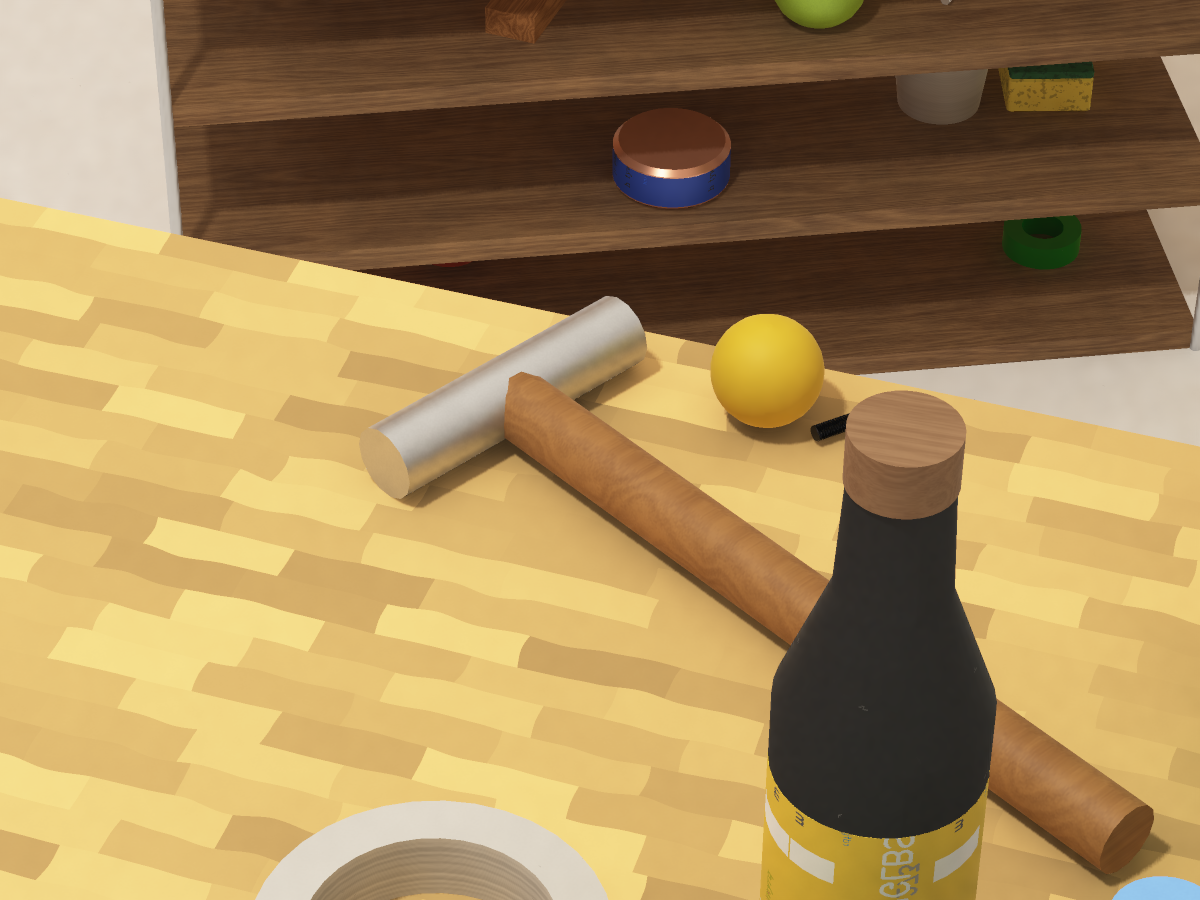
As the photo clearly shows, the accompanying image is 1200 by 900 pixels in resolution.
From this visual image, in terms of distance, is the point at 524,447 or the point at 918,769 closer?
the point at 918,769

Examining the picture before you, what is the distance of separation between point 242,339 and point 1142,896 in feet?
1.62

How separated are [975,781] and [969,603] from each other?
241mm

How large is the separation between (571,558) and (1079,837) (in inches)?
8.30

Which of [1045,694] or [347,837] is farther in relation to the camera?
[1045,694]

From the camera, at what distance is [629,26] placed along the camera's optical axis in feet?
8.13

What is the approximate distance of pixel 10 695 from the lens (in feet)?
3.74

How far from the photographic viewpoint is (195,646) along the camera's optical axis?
1.16 metres

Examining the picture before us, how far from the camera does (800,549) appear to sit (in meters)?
1.20

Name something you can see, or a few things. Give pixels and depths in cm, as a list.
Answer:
- hammer (700, 535): 116.6 cm
- ball (767, 370): 121.7 cm

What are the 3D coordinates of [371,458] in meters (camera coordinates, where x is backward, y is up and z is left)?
(-1.213, -0.003, 0.078)

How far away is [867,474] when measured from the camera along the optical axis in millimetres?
879

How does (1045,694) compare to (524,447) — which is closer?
(1045,694)

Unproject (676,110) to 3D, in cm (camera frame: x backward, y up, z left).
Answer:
(-257.2, 24.6, -5.6)

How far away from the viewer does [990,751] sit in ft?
3.10

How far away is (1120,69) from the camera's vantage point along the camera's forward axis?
105.47 inches

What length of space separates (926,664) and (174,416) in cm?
41.4

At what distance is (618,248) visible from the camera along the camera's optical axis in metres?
2.53
